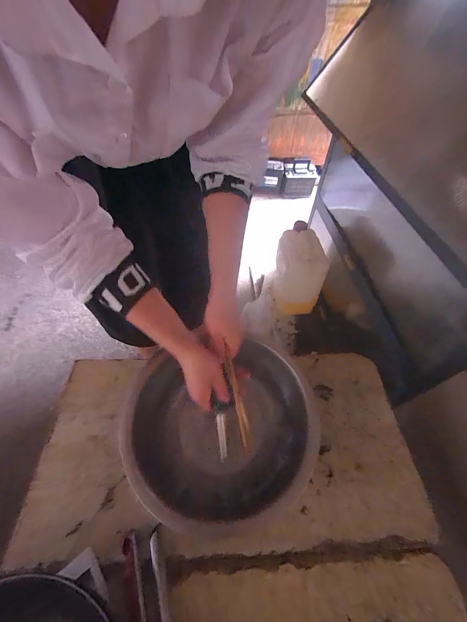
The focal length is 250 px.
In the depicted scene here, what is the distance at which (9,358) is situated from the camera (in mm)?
1066

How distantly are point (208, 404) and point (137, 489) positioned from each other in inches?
5.84

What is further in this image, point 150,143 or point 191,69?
point 150,143

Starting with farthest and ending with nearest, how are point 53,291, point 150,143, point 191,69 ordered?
point 53,291, point 150,143, point 191,69

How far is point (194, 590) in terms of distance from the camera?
36.9 cm

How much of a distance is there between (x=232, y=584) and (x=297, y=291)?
36.07 inches

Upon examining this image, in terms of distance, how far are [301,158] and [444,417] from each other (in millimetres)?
1761

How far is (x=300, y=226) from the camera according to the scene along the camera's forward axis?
106.1 cm

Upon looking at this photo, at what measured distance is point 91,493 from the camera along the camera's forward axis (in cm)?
42.7

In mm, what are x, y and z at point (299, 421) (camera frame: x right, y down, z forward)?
(116, 193, 441)

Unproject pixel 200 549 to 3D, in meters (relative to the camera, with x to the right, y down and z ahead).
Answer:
(-0.052, 0.376, 0.398)

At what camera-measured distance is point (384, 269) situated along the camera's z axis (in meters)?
1.05

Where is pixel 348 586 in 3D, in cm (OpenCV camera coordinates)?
(17.2, 41.2, 37.8)

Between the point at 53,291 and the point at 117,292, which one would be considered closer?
the point at 117,292

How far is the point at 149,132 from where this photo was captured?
26.8cm

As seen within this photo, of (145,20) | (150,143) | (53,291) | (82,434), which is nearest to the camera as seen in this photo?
(145,20)

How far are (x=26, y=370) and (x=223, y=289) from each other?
112.5cm

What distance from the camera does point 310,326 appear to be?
118.6 centimetres

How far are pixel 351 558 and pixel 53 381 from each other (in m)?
1.19

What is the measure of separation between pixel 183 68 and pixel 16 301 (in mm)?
1472

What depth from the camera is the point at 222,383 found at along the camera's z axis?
39.9 cm

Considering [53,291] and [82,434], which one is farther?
[53,291]

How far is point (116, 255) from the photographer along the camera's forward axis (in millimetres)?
342
